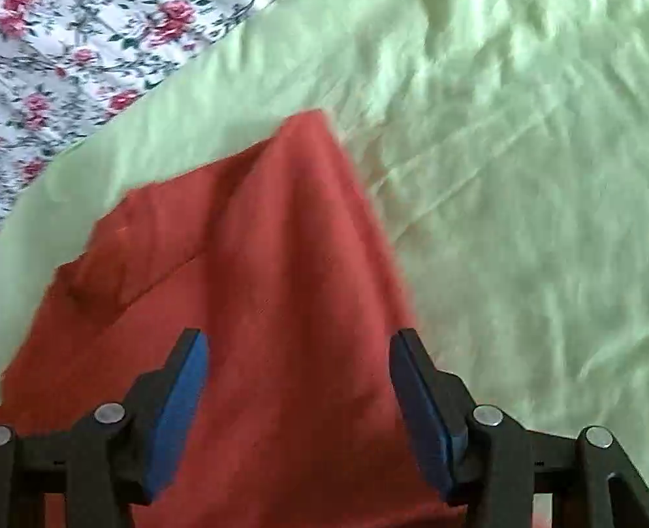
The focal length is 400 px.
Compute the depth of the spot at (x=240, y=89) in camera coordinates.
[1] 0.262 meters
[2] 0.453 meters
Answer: [1]
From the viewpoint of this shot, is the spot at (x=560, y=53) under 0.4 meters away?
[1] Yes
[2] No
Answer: [1]
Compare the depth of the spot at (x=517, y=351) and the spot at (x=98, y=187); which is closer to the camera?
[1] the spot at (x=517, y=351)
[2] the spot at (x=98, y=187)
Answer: [1]
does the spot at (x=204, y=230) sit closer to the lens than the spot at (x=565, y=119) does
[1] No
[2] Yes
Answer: [1]
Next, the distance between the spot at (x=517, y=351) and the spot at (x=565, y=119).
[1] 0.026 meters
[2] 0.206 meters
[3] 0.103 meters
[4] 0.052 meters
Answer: [3]
